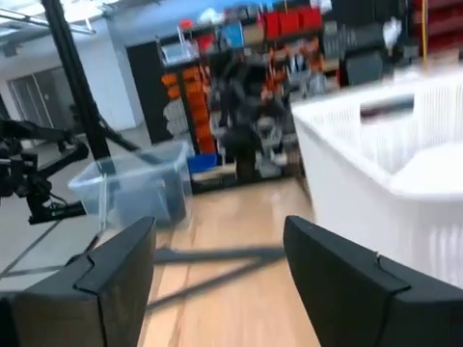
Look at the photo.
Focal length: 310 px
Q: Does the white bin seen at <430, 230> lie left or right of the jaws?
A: right
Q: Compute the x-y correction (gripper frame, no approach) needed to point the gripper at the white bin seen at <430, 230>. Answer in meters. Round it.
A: right by 0.14, then down by 0.04
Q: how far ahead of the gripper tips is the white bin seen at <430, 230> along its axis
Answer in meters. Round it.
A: 0.07
